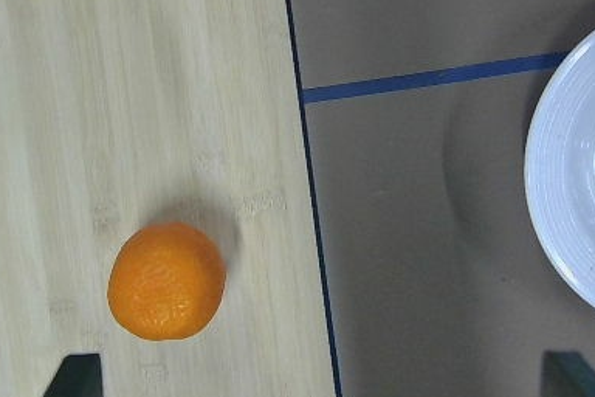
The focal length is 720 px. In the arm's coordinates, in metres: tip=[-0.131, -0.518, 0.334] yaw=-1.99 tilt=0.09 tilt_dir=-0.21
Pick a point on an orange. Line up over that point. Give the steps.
Orange: at (166, 279)
Where the gripper would land: (291, 186)
Offset right in the image ≈ -0.076 m
Offset up in the image ≈ -0.046 m
Image right, in the arm's axes = (cos(yaw), sin(yaw)) = (cos(-1.99), sin(-1.99)) = (-0.407, -0.913)
Image up, in the arm's axes = (-sin(yaw), cos(yaw)) = (0.913, -0.407)
Move = offset right * image right + offset up * image up = -0.076 * (-0.407, -0.913) + (-0.046) * (0.913, -0.407) = (-0.011, 0.088) m
New position = tip + move = (-0.131, -0.518) + (-0.011, 0.088) = (-0.142, -0.430) m
Length of the move = sqrt((-0.011)^2 + 0.088^2) = 0.089 m
Lined up to begin with (within 0.02 m)? 0.089 >= 0.02, so no
